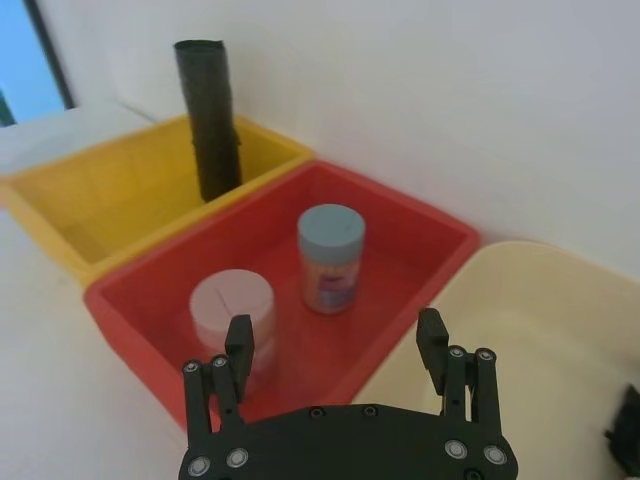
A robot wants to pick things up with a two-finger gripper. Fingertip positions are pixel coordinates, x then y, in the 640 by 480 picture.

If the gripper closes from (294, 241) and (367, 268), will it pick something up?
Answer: Yes

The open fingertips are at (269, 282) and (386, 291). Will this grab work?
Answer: No

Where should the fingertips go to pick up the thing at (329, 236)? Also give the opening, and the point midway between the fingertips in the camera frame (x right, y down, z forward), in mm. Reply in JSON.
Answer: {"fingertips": [[286, 251], [374, 256]], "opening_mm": 69, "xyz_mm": [7, 11, 309]}

